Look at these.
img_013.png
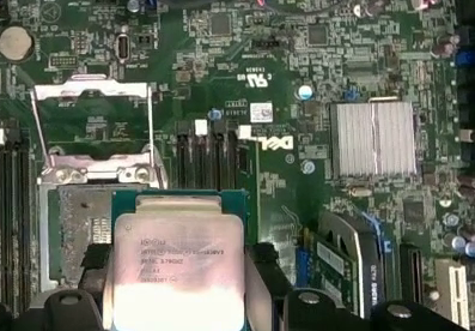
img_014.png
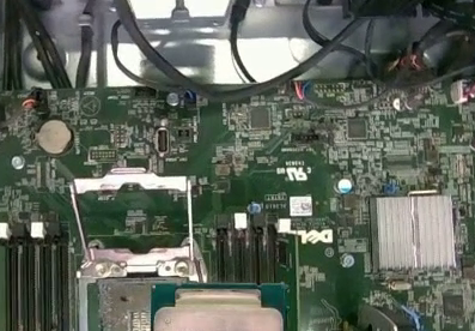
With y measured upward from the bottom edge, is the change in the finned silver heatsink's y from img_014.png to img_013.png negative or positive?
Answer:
positive
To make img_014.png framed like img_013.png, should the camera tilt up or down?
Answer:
down
